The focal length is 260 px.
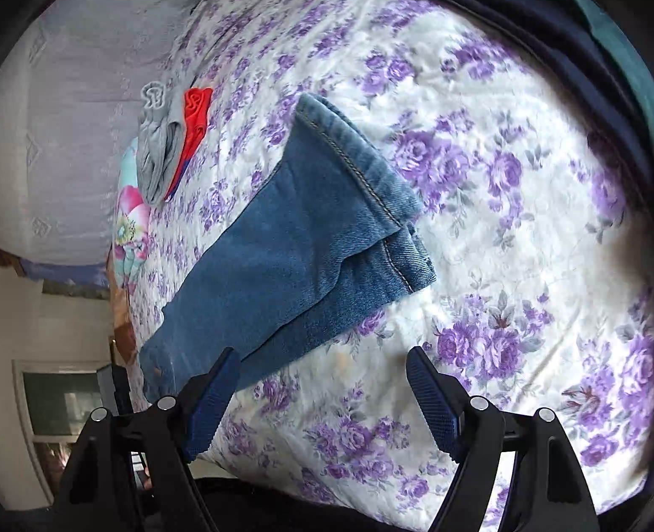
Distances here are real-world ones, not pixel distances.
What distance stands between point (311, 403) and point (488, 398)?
0.116 meters

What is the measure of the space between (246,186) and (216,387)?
215mm

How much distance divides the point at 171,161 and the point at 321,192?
0.437m

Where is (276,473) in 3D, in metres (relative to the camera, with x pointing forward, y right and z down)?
(0.185, -0.047, 0.195)

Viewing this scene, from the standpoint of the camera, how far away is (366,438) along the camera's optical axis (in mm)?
126

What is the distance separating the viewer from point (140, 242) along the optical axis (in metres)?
0.599

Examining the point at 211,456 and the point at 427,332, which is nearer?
the point at 427,332

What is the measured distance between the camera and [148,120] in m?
0.332

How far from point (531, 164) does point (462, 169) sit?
36 mm

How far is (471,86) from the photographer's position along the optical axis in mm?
101

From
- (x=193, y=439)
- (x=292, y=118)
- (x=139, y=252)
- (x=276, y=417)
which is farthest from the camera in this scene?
(x=139, y=252)

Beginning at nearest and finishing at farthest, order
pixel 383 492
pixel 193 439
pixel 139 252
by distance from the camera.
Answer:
pixel 193 439
pixel 383 492
pixel 139 252

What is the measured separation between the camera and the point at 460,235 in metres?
0.109

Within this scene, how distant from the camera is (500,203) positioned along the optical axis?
0.308 ft

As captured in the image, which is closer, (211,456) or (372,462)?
(372,462)

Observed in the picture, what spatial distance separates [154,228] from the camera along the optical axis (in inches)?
22.94

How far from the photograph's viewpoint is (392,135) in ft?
0.452

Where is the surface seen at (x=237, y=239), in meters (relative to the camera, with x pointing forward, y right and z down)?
(0.225, -0.081, -0.024)

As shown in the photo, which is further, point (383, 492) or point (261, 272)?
point (261, 272)

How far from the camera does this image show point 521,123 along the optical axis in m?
0.083

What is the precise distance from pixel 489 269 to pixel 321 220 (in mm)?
100

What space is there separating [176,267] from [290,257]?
1.153 ft

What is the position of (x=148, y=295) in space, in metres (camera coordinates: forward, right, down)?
(0.581, -0.485, 0.073)
